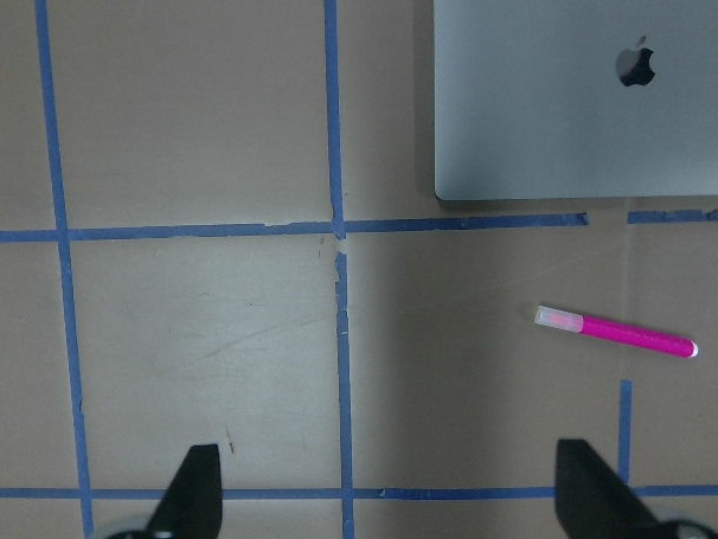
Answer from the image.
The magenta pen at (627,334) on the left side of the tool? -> No
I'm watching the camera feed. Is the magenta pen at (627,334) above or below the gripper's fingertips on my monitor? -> Above
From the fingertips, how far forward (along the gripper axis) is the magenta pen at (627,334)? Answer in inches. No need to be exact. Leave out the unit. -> 11
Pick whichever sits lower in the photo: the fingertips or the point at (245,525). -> The point at (245,525)
